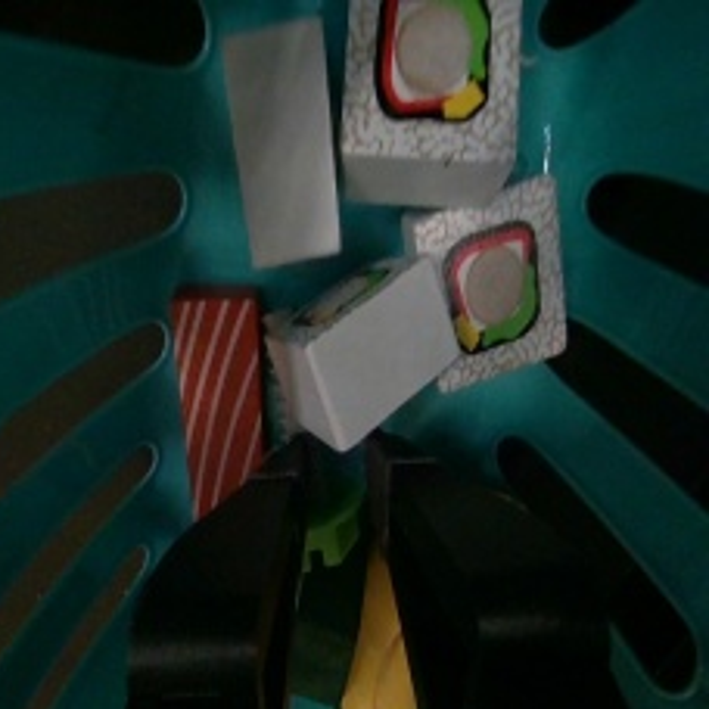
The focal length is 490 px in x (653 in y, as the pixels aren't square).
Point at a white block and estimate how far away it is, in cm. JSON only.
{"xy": [275, 79], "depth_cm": 11.3}
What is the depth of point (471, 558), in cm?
8.2
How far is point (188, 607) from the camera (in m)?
0.073
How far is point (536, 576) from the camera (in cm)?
7.4
